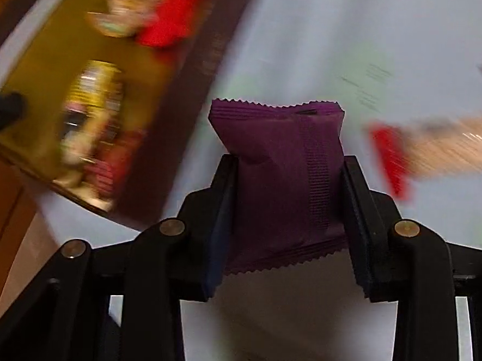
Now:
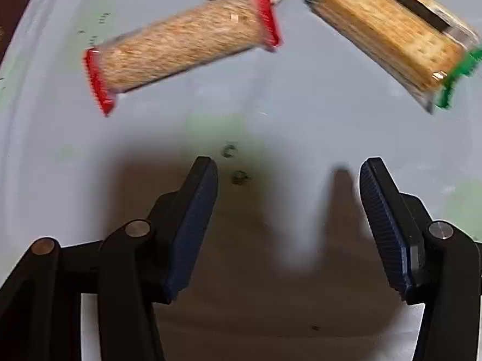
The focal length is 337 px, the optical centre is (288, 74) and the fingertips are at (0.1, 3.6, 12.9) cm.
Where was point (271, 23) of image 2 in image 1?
out of view
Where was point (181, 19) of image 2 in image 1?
out of view
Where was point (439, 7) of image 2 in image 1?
out of view
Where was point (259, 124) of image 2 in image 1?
out of view
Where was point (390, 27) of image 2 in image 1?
out of view
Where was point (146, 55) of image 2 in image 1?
[458, 156]
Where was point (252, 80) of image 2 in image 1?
out of view
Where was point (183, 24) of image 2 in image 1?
out of view
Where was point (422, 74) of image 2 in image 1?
out of view
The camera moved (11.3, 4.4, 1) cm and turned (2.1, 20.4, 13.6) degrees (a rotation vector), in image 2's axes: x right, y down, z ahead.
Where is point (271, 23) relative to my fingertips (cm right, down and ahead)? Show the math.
Match in image 1: out of view, so can't triangulate
Depth by eye ≈ 17.7 cm
Right of the camera = (x − centre x) × depth ÷ focal length = (271 − 288) × 17.7 ÷ 337 = -0.9 cm
Down from the camera = (y − centre y) × depth ÷ focal length = (23 − 74) × 17.7 ÷ 337 = -2.7 cm
Offset = (right, down, depth) − fingertips = (-0.9, -2.7, 17.7) − (0.1, 3.6, 12.9) = (-1.0, -6.3, 4.8) cm
Would the fingertips close on that exact spot? no
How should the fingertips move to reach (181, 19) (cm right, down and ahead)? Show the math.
Match in image 1: out of view, so can't triangulate
Depth by eye ≈ 17.0 cm
Right of the camera ≈ -5.7 cm
Down from the camera ≈ -2.9 cm
Offset = (right, down, depth) − fingertips = (-5.7, -2.9, 17.0) − (0.1, 3.6, 12.9) = (-5.8, -6.5, 4.1) cm
Would the fingertips close on that exact spot? no
